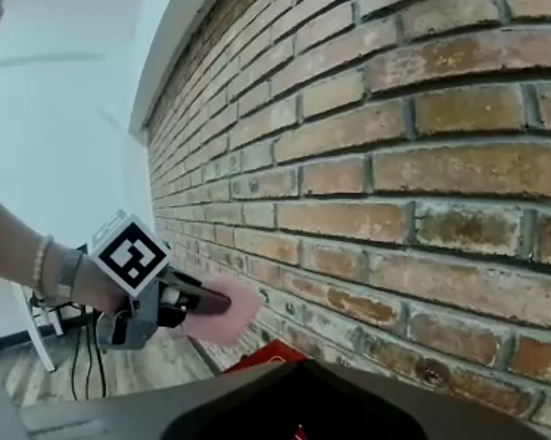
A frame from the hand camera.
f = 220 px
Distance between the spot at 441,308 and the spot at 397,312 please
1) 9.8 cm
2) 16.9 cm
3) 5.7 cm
3)
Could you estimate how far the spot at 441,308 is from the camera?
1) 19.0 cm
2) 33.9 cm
1)
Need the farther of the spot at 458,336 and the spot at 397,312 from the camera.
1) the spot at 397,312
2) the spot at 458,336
1)
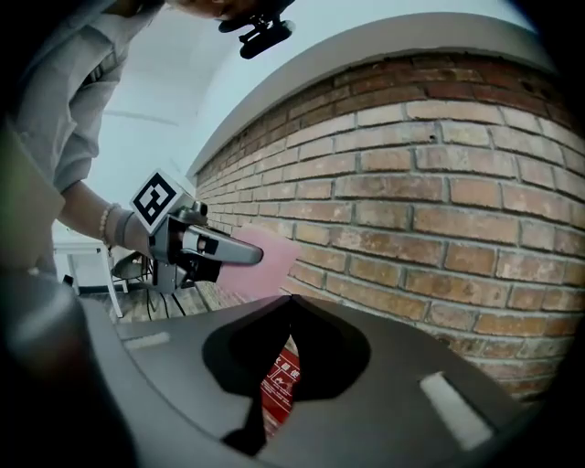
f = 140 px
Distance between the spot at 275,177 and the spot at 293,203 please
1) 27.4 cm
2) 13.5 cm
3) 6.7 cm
2)
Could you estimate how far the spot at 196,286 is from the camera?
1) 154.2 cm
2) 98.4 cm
1)
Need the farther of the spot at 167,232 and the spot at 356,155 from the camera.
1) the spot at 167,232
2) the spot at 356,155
2)
